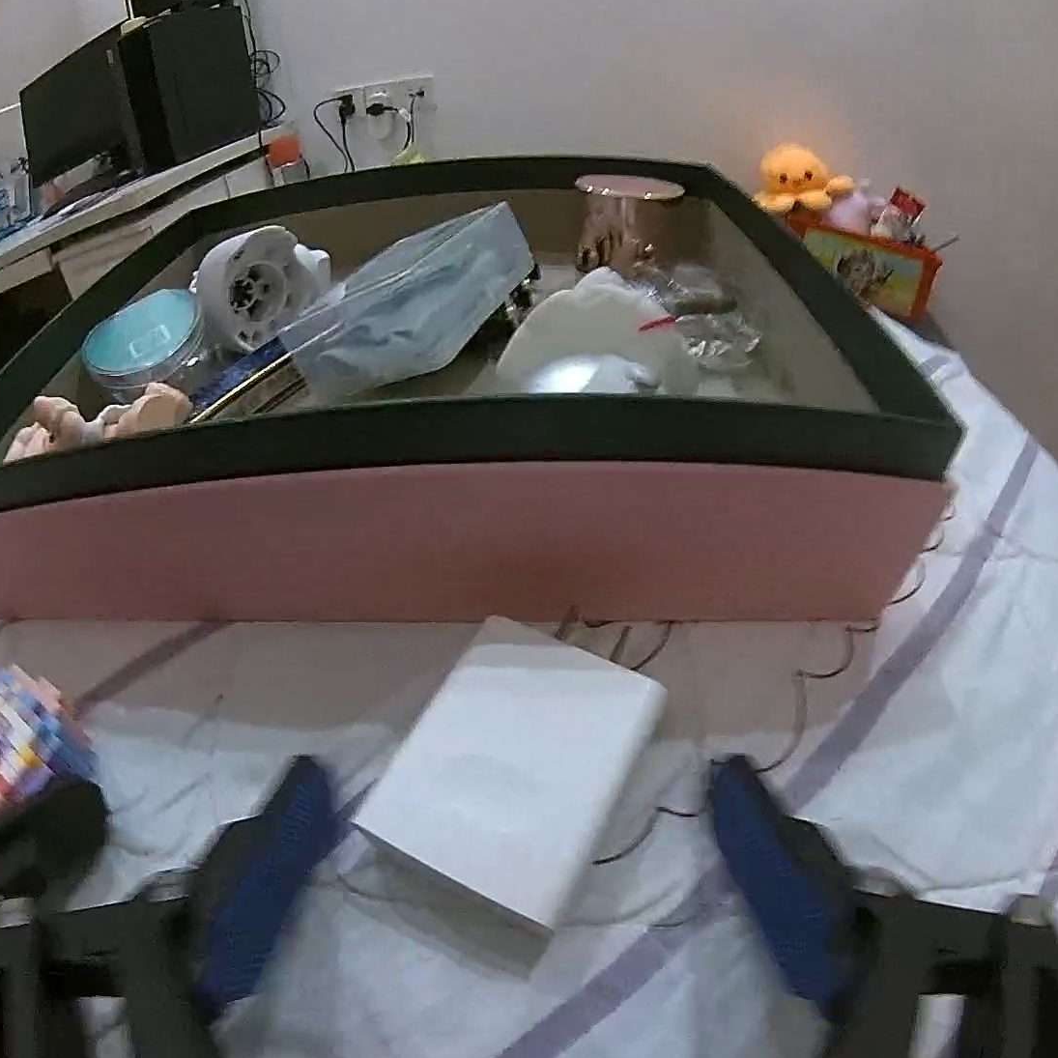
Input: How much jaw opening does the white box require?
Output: Approximately 1.5in.
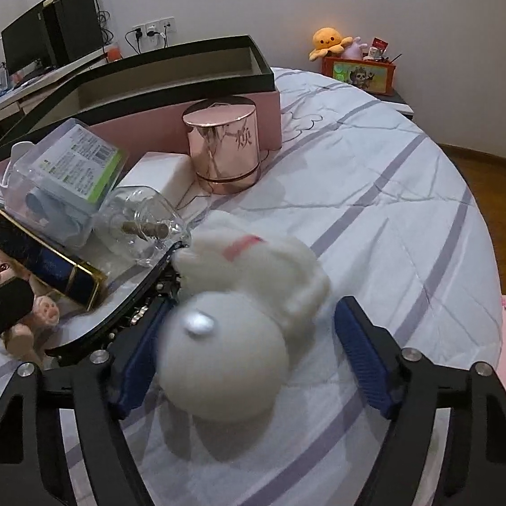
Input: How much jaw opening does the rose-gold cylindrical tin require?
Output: Approximately 1.6in.
